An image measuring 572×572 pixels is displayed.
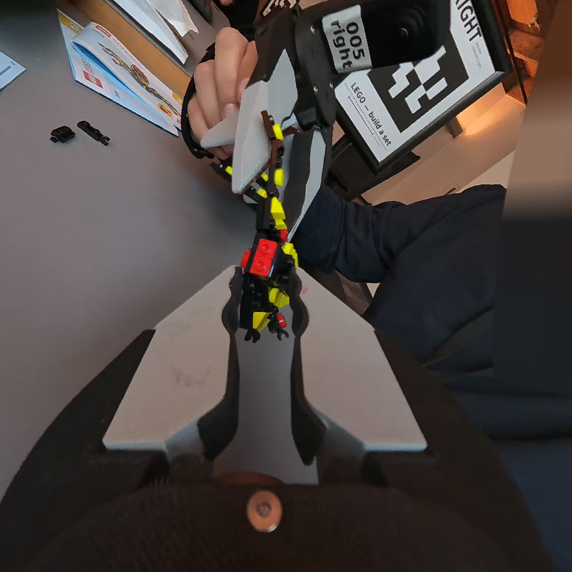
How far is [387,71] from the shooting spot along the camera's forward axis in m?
0.65

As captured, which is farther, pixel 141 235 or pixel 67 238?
pixel 141 235

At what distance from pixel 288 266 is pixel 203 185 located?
218 millimetres

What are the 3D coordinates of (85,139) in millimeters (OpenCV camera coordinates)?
(-151, -109, 223)

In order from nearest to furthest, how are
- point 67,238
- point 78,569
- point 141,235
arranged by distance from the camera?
1. point 78,569
2. point 67,238
3. point 141,235

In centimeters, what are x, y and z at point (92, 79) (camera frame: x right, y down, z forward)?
(-17.8, -18.8, 27.5)

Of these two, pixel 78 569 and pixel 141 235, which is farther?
pixel 141 235

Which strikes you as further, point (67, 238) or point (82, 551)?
point (67, 238)

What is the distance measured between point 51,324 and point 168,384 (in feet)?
0.31

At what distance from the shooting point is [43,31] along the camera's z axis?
0.27 metres

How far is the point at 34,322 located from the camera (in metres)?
0.12

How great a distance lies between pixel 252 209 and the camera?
378 millimetres

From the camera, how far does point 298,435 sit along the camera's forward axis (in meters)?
0.08

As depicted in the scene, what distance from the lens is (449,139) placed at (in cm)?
475.4

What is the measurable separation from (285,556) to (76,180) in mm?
228

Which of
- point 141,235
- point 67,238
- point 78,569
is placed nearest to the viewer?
point 78,569

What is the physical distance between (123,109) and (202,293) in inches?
11.12

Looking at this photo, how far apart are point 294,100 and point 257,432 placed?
8.19 inches

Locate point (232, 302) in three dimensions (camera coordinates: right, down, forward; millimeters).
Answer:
(-20, 6, 108)

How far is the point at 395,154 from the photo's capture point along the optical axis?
2.478 ft

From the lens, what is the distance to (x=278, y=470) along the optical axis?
6.81 inches

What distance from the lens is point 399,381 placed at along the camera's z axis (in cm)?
7.8

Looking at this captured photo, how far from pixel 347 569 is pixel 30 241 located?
0.596ft
